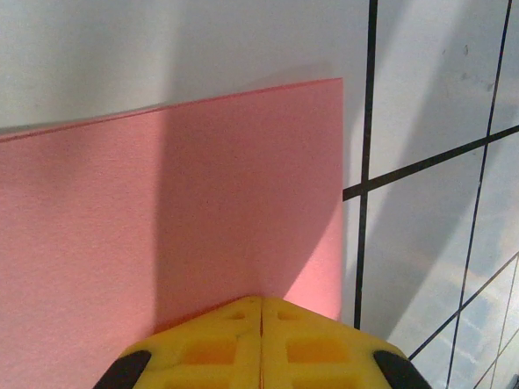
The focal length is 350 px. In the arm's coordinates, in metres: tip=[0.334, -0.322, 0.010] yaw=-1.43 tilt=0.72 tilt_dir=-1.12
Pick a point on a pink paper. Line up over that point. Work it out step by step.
Pink paper: at (121, 225)
Where the gripper would land: (258, 313)
Offset right in the picture ≈ -0.033 m
Offset up in the picture ≈ 0.033 m
Picture right, in the arm's axes = (cos(yaw), sin(yaw)) = (cos(-1.43), sin(-1.43)) = (0.140, -0.990)
Picture up, in the arm's axes = (-sin(yaw), cos(yaw)) = (0.990, 0.140)
Move = offset right × picture right + offset up × picture up = -0.033 × (0.140, -0.990) + 0.033 × (0.990, 0.140) = (0.028, 0.037) m
Target = tip + move = (0.334, -0.322) + (0.028, 0.037) = (0.362, -0.285) m
Length of the move = √(0.028² + 0.037²) = 0.046 m
Already lined up (within 0.02 m)? 0.046 ≥ 0.02, so no
